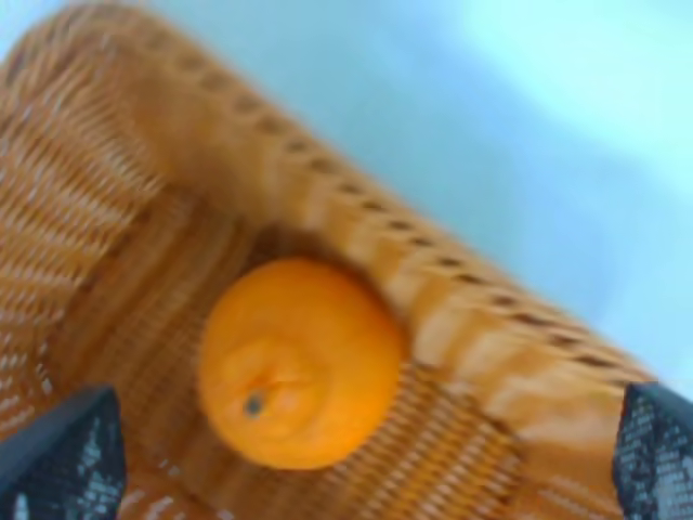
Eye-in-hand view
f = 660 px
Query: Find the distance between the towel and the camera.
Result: No towel in view, so I can't say.
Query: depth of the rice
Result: I can't find the rice in this picture.
